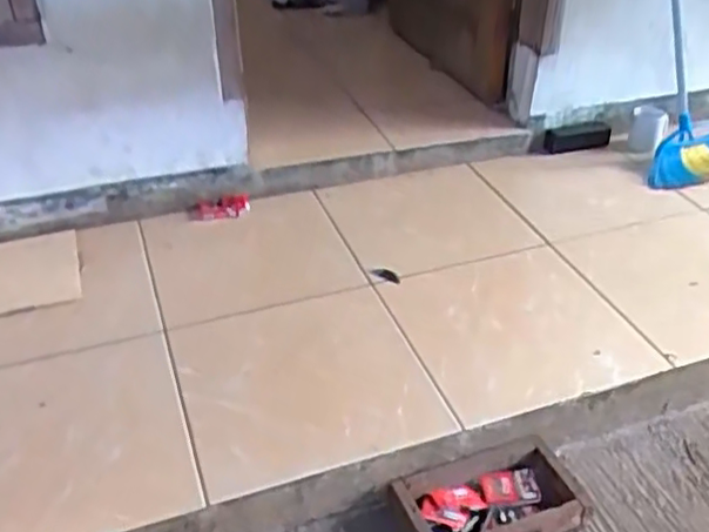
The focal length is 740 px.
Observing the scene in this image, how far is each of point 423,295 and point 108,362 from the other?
0.588 metres

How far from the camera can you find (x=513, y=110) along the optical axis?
185.4cm

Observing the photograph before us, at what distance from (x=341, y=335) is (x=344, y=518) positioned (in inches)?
13.34

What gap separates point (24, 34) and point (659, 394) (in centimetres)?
131.2

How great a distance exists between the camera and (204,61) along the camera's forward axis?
1.464 m

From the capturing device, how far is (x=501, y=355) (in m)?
1.452

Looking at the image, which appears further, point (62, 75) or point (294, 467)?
point (62, 75)

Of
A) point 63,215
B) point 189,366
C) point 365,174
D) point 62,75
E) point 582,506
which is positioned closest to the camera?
point 582,506

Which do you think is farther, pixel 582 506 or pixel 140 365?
pixel 140 365

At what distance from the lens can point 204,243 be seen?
1.634 meters

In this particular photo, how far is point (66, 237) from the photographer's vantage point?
5.187 ft

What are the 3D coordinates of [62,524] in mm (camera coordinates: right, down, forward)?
(-396, 351, 1007)

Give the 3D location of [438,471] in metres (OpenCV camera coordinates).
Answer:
(0.134, 0.328, 1.179)

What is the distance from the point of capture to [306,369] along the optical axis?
128.2cm

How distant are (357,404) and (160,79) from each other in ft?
2.458

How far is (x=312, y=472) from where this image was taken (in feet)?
3.553

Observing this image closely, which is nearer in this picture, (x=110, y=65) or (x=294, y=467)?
(x=294, y=467)

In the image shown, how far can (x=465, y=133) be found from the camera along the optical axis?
83.80 inches

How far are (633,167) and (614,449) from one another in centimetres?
91.7

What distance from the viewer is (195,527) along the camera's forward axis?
3.476 ft

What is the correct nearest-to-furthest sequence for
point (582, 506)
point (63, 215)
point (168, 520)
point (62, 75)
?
1. point (168, 520)
2. point (582, 506)
3. point (62, 75)
4. point (63, 215)

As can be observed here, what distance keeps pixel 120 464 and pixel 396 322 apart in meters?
0.551

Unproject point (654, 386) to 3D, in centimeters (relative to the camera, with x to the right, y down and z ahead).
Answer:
(52.1, 21.0, 127.8)
